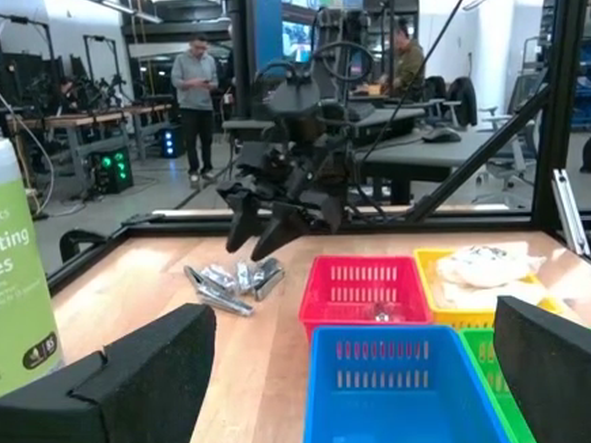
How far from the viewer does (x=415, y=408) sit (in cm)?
36.0

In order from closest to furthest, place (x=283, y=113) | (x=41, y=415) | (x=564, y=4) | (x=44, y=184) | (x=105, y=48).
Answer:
(x=41, y=415) → (x=283, y=113) → (x=564, y=4) → (x=44, y=184) → (x=105, y=48)

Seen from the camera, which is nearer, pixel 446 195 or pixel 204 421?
pixel 204 421

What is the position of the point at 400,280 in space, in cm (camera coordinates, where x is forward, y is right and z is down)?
(53.2, 12.8, 7.2)

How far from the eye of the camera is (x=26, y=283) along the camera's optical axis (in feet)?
1.232

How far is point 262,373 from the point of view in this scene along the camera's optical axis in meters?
0.420

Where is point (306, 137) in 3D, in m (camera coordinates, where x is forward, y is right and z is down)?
(0.545, 0.014, -0.102)

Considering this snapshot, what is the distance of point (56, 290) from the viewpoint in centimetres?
61.4

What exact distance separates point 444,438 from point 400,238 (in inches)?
18.07

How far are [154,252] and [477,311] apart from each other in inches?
21.08

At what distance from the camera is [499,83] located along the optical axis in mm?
4111

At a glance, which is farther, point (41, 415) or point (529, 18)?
point (529, 18)

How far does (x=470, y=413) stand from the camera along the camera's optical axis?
294mm

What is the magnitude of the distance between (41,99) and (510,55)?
13.595 feet

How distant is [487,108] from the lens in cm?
419.9

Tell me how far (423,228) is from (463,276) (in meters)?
0.354

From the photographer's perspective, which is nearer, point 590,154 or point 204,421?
point 204,421

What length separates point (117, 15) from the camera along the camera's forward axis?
4988 mm

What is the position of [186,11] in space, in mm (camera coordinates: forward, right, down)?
(4947, -1195, -2317)

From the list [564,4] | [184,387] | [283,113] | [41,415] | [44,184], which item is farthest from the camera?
[44,184]

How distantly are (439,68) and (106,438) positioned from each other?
458.3 centimetres

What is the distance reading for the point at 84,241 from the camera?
0.745 metres

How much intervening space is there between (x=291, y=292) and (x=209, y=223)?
0.302 metres
